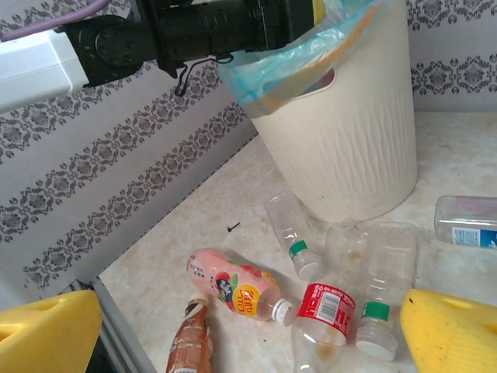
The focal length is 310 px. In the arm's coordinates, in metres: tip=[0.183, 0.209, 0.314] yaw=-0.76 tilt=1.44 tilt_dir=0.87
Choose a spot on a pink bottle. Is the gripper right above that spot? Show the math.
Pink bottle: at (249, 291)
Going straight down, the gripper lands: below the image
Gap right in the image ≈ -0.107 m
Gap up in the image ≈ 0.206 m
Image right, in the arm's axes = (cos(yaw), sin(yaw)) = (cos(-0.76), sin(-0.76)) = (0.725, -0.689)
Image up, in the arm's axes = (-sin(yaw), cos(yaw)) = (0.689, 0.725)
Move = gap right * image right + gap up * image up = -0.107 * (0.725, -0.689) + 0.206 * (0.689, 0.725) = (0.064, 0.223) m
Target = tip + move = (0.183, 0.209) + (0.064, 0.223) = (0.247, 0.432) m
Length of the move = sqrt(0.064^2 + 0.223^2) = 0.232 m
Lined up (within 0.02 m)? 0.232 >= 0.02, so no
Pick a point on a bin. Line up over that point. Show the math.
Bin: at (340, 141)
Going straight down, the gripper lands: below the image
Gap right in the image ≈ 0.072 m
Gap up in the image ≈ 0.307 m
Image right, in the arm's axes = (cos(yaw), sin(yaw)) = (cos(-0.76), sin(-0.76)) = (0.725, -0.689)
Image up, in the arm's axes = (-sin(yaw), cos(yaw)) = (0.689, 0.725)
Move = gap right * image right + gap up * image up = 0.072 * (0.725, -0.689) + 0.307 * (0.689, 0.725) = (0.264, 0.173) m
Target = tip + move = (0.183, 0.209) + (0.264, 0.173) = (0.447, 0.382) m
Length of the move = sqrt(0.264^2 + 0.173^2) = 0.316 m
Lined up before moving (within 0.02 m)? 0.316 >= 0.02, so no
